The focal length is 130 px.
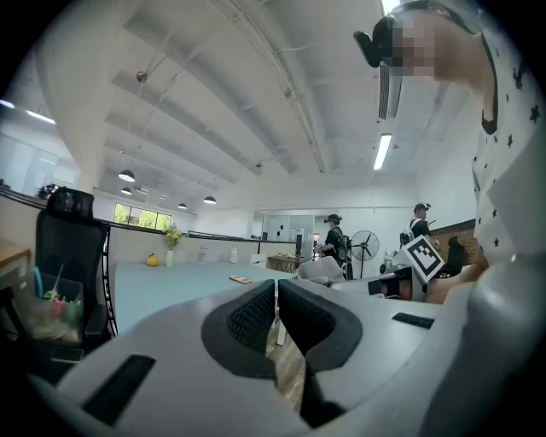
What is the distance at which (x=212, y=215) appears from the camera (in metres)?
5.723

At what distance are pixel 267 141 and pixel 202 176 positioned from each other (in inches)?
135.54

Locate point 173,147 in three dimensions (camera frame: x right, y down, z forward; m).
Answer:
(-3.297, -2.290, 3.317)

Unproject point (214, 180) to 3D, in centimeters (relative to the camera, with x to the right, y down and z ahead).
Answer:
(-268.1, -163.9, 544.1)

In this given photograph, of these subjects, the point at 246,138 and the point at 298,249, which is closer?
the point at 246,138

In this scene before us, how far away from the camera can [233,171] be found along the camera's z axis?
4.995 m

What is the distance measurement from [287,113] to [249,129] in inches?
37.11

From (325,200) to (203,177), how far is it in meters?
5.011

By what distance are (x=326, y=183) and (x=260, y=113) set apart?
112.43 inches

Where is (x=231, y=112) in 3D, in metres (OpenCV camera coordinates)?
(-0.948, -2.356, 2.365)

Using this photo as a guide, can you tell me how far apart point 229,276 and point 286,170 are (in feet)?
13.381

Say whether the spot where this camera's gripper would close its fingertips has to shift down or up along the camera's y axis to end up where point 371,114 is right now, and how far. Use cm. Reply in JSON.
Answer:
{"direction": "up", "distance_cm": 204.5}

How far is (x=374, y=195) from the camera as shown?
325.1cm

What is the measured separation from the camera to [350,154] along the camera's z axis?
3.102 m

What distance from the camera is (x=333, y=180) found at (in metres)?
3.919

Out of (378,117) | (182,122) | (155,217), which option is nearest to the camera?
(378,117)

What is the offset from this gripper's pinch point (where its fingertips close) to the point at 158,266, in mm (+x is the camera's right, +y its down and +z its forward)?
(-844, 311, 605)

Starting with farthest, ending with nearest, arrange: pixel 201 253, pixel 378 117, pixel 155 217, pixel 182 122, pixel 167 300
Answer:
pixel 155 217 > pixel 182 122 > pixel 378 117 > pixel 201 253 > pixel 167 300

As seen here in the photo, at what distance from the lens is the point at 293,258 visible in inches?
90.23

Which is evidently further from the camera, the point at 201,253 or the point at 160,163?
the point at 160,163

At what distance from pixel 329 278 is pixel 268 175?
534.1cm

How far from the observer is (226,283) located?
2.389 feet

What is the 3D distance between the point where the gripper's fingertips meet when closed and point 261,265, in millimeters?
1760

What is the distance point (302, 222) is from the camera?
5662mm

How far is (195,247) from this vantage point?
43.18 inches

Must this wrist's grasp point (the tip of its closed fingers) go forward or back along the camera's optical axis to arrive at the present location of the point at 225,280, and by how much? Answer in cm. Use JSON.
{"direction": "forward", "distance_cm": 67.1}

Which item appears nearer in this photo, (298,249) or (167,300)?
(167,300)
